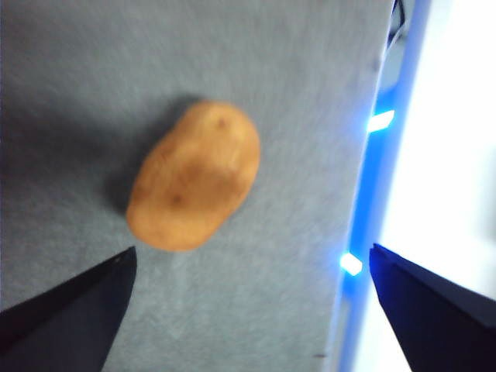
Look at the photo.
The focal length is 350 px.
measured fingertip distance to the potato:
7.8 cm
